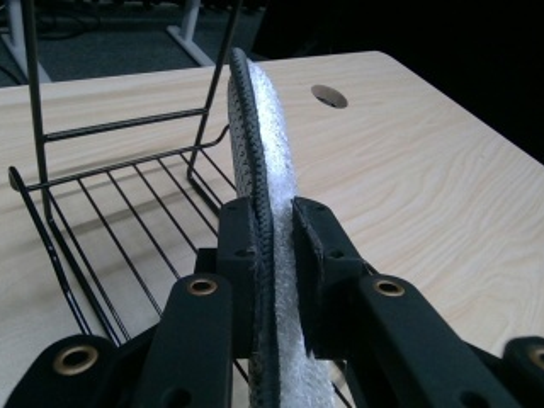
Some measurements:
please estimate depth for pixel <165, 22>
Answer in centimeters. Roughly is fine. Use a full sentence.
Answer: Pixel <165, 22> appears at a camera distance of 202 cm.
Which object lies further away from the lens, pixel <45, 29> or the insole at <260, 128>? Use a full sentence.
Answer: In this photo, of pixel <45, 29> and the insole at <260, 128>, the more distant one is pixel <45, 29>.
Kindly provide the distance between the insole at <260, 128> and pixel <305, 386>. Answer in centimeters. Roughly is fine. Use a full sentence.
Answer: Measured point to point, the insole at <260, 128> and pixel <305, 386> are 8 cm apart.
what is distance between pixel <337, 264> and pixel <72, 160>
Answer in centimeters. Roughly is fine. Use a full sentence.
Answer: The vector from pixel <337, 264> to pixel <72, 160> has a length of 24 cm.
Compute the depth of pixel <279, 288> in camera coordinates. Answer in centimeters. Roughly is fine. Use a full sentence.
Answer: The range from the camera to pixel <279, 288> is 9 cm.
